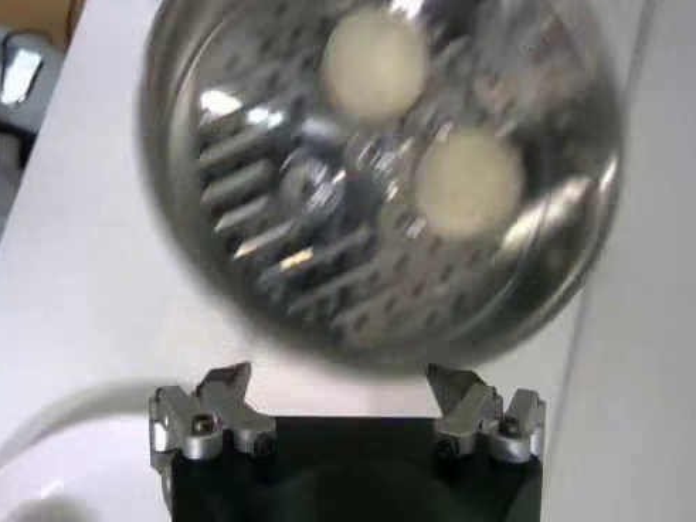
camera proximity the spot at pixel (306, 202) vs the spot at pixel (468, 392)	The spot at pixel (468, 392).
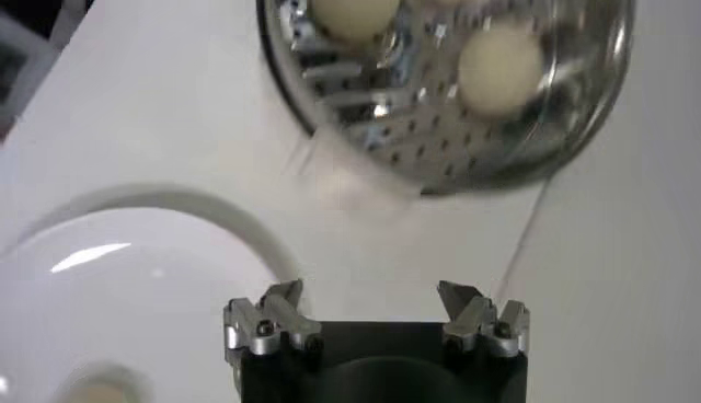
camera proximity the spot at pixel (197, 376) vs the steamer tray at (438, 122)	The steamer tray at (438, 122).
